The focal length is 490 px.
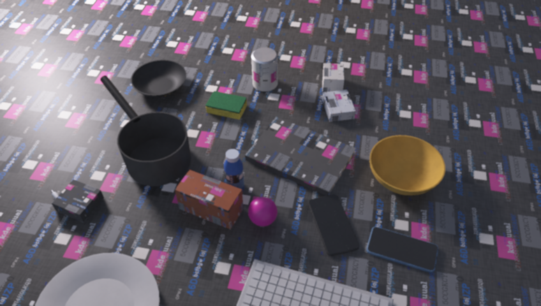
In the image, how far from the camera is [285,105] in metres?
1.41

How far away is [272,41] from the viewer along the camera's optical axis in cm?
161.9

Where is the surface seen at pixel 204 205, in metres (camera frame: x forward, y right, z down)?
(1.108, -0.149, 0.118)

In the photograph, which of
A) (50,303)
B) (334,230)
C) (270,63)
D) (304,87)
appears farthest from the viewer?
(304,87)

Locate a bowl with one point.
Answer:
[158, 78]

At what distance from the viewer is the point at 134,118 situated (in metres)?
1.25

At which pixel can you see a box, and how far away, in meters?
[78,200], 1.154 meters

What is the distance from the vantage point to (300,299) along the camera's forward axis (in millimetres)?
1002

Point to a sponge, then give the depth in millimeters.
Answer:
(226, 104), 1372 millimeters

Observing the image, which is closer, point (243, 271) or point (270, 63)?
point (243, 271)

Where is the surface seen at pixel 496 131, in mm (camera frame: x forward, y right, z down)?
(1339, 613, -60)

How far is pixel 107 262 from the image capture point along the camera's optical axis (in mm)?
1065

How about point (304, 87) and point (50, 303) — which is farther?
point (304, 87)

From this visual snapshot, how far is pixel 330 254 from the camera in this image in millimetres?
1082

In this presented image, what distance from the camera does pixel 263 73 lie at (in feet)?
4.58

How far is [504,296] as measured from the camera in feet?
3.35

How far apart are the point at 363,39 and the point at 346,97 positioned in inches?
12.95

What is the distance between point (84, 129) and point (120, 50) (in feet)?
1.17

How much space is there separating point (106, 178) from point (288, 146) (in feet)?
1.53

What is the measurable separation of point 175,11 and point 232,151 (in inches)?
32.61
